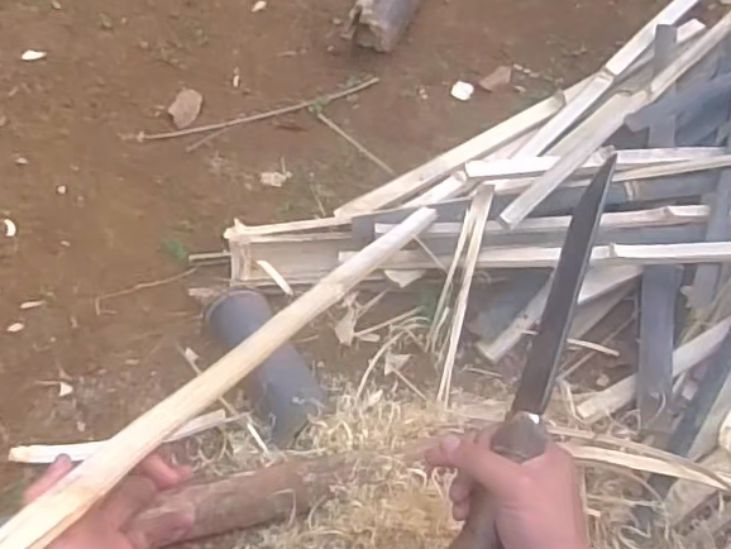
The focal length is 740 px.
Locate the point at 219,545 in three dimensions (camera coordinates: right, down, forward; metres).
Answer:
(-0.172, 0.325, 0.896)

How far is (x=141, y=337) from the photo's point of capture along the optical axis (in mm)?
1098

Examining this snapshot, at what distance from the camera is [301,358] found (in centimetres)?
107.4

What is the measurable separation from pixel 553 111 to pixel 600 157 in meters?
0.220

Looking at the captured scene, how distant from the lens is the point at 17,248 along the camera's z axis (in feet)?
3.967

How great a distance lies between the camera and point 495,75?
147.5 centimetres

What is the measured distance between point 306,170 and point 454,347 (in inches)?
18.01

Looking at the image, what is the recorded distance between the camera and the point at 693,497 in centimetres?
87.9

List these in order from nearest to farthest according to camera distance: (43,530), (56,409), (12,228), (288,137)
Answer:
1. (43,530)
2. (56,409)
3. (12,228)
4. (288,137)

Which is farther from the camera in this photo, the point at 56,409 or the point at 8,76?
the point at 8,76

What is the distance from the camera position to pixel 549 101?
135.6 cm

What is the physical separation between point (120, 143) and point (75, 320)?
0.372 metres

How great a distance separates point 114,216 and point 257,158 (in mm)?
258

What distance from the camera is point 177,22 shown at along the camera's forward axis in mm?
1557

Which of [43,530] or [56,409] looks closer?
[43,530]

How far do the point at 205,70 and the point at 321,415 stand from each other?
0.822 meters

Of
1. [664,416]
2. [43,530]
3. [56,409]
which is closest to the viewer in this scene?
[43,530]

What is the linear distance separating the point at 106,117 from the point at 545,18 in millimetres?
928

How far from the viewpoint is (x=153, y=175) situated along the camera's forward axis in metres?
1.298

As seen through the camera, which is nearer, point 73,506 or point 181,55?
point 73,506

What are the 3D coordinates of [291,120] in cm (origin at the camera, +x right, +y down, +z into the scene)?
(-13.3, -28.6, 139.9)

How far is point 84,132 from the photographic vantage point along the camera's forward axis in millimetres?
1365

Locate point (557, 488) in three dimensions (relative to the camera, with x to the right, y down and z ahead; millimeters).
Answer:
(116, 130, 434)
